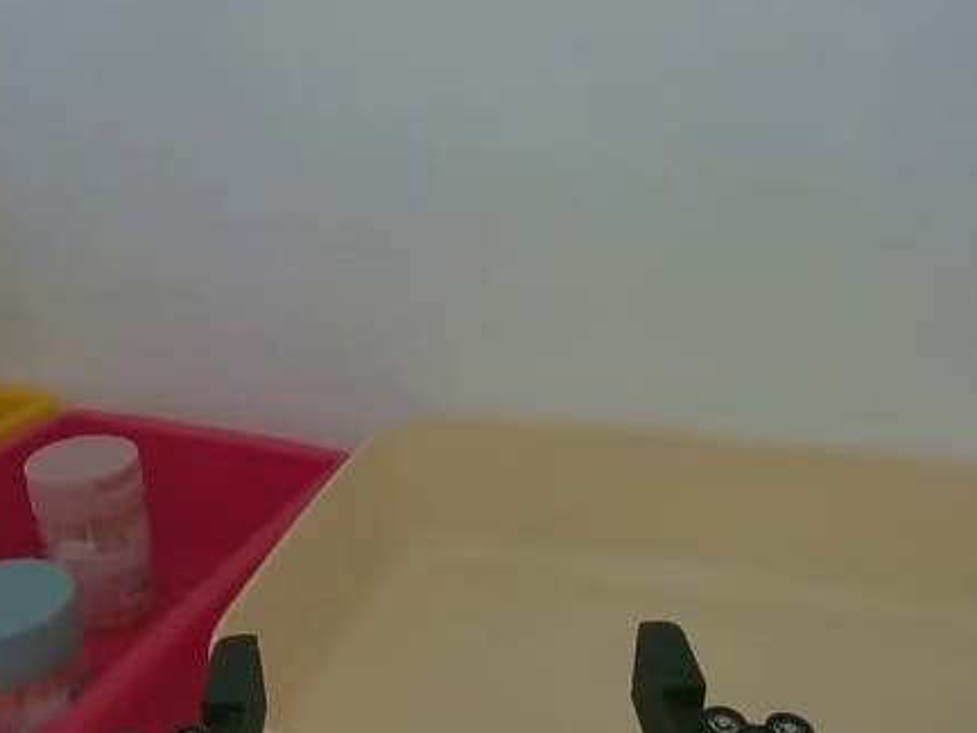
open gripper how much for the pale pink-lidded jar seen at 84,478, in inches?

1.8

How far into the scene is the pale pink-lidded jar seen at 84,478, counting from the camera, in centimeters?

37.8

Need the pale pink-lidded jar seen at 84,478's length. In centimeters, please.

8.8

